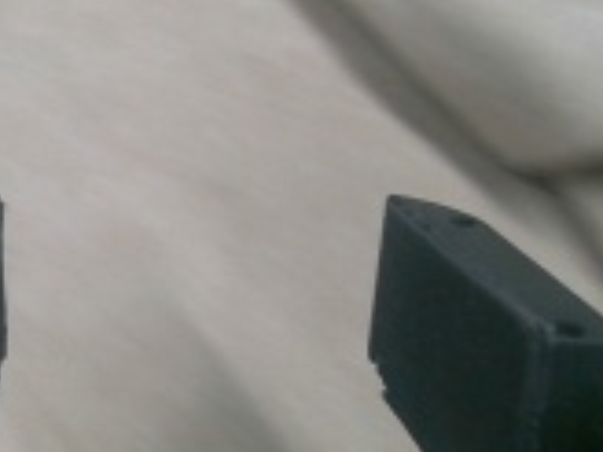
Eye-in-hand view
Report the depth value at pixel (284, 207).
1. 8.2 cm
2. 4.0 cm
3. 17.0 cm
3
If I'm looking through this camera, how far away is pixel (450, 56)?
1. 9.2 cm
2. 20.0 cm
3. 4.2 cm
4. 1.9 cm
2
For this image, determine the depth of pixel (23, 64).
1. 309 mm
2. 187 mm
2
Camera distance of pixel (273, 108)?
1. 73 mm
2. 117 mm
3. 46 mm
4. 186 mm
4
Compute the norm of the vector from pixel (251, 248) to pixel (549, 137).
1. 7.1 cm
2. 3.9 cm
1
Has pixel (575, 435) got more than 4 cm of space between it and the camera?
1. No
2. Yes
2
